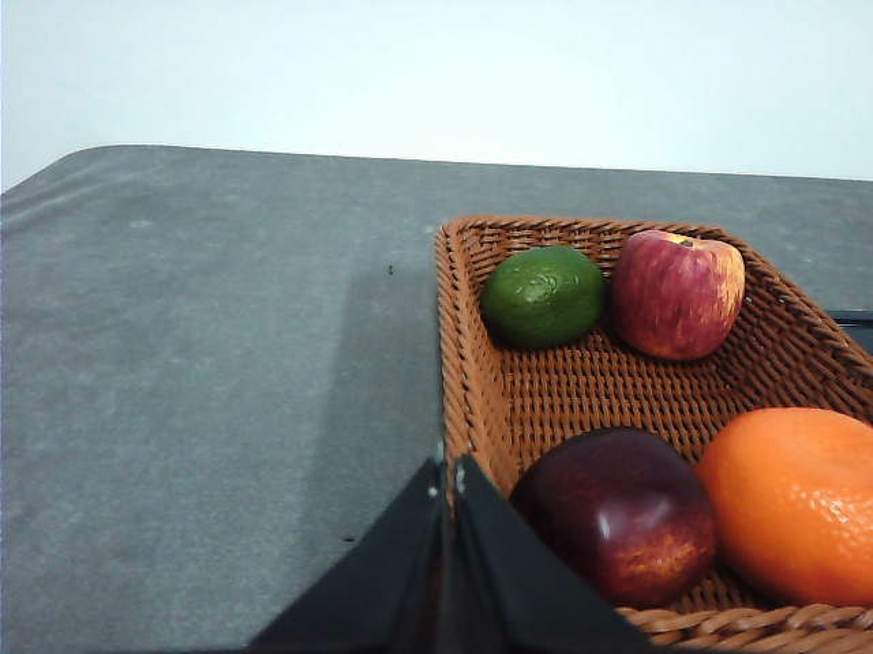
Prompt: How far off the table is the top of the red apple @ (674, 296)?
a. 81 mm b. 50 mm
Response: a.

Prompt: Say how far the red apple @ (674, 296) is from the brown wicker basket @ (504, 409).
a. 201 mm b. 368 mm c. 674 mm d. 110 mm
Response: d.

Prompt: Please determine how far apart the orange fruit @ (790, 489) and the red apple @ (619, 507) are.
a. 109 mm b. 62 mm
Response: b.

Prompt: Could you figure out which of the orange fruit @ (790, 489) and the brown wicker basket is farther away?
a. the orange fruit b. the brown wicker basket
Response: b.

